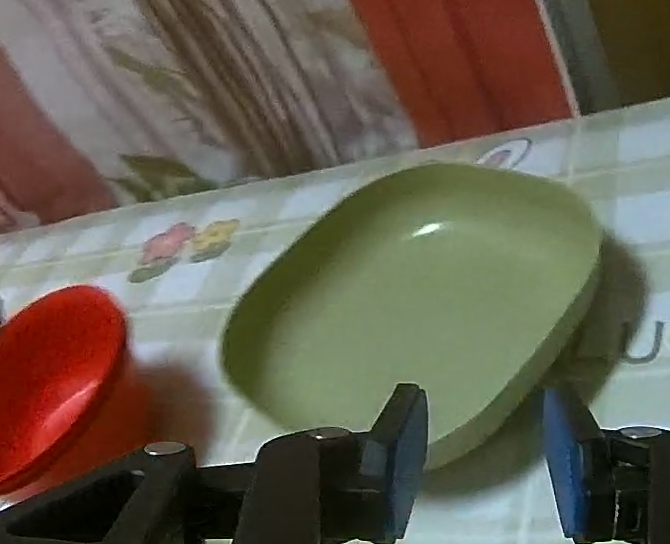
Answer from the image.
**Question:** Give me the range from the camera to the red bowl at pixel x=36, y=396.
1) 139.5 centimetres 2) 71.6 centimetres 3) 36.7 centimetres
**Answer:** 3

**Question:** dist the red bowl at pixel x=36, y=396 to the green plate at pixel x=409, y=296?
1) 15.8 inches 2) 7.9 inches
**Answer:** 2

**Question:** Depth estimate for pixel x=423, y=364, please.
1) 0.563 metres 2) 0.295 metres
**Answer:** 2

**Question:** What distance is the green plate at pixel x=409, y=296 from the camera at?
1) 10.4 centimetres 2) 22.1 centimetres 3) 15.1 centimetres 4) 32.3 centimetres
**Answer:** 4

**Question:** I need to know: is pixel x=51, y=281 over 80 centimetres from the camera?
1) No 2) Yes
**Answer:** 1

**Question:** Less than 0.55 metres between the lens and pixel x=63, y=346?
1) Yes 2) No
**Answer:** 1

